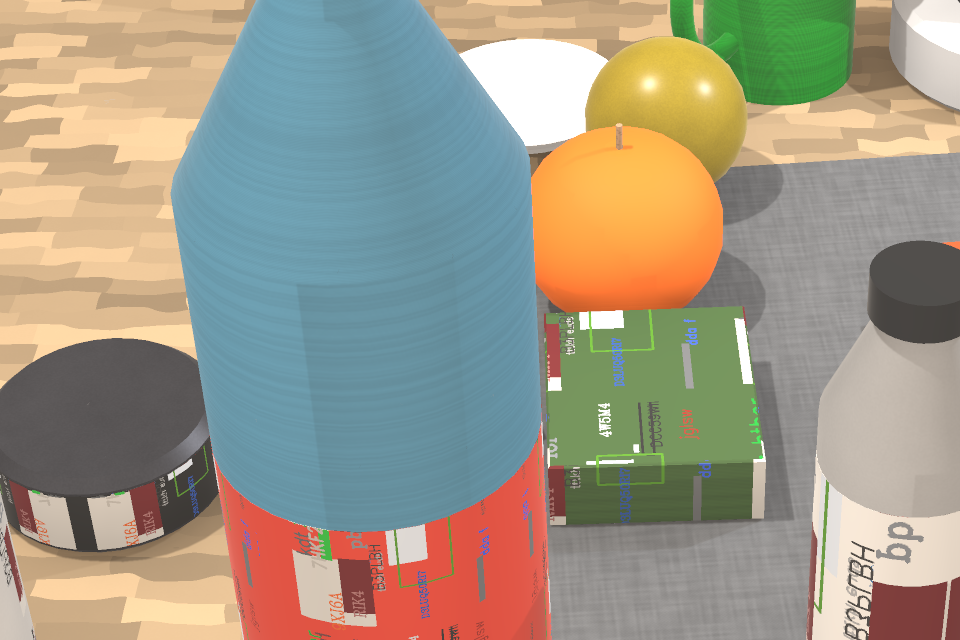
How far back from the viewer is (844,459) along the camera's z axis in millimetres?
639

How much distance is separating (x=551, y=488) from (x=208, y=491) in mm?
123

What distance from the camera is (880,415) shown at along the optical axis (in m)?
0.63

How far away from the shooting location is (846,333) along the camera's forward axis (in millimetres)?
863

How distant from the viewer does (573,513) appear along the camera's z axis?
2.567 ft

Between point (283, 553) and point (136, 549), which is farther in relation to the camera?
point (136, 549)

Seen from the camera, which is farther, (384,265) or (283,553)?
(283,553)

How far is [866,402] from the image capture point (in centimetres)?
63.1

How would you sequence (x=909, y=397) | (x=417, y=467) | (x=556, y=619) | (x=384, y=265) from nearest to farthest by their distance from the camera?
1. (x=384, y=265)
2. (x=417, y=467)
3. (x=909, y=397)
4. (x=556, y=619)

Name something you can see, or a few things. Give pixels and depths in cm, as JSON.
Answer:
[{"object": "can", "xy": [105, 445], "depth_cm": 78.3}, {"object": "ball", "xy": [673, 98], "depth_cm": 89.4}]

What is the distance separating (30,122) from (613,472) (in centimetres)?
37.6

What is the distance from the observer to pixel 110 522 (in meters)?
0.78

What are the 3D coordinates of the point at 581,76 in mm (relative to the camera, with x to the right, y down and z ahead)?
(45, -109, 1006)

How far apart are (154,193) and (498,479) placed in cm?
43.1

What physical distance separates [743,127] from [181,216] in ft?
1.38

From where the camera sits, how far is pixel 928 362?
0.62 m

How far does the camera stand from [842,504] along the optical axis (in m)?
0.65

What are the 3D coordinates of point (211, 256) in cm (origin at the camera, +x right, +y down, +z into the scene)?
(-6.3, -1.5, 52.7)
